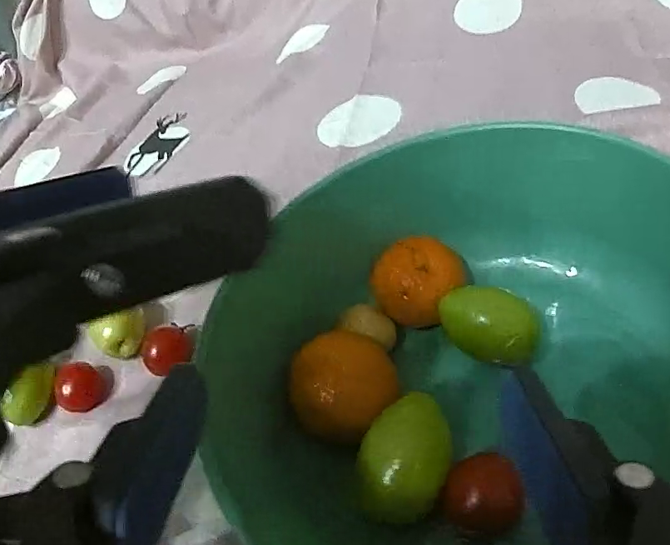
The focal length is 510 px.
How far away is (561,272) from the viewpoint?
228mm

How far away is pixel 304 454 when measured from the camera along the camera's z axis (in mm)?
196

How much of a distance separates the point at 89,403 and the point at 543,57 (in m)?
0.424

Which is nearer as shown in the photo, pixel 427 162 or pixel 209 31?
pixel 427 162

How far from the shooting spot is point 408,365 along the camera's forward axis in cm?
23.1

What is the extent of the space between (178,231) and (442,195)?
17.4 cm

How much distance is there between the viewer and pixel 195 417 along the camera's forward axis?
0.338ft

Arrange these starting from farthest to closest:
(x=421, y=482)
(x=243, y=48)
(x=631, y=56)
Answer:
(x=243, y=48) → (x=631, y=56) → (x=421, y=482)

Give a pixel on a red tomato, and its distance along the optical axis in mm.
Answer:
[483, 492], 159 mm

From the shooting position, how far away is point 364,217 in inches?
9.26

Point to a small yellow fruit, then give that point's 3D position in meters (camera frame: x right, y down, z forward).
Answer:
(369, 322), at (0.015, 0.023, 0.230)

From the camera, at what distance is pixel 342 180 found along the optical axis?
223 mm

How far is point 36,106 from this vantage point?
24.39 inches

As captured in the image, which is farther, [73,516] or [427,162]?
[427,162]

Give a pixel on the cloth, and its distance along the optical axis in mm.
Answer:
(605,29), 378 mm

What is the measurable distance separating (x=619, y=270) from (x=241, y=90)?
1.306ft

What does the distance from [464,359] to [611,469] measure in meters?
0.154

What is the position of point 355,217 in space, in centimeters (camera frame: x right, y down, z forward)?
(0.9, -2.5, 23.3)

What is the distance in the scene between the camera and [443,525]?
0.174 m

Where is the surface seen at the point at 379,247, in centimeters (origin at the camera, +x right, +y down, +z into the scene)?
(2.2, -1.2, 24.5)
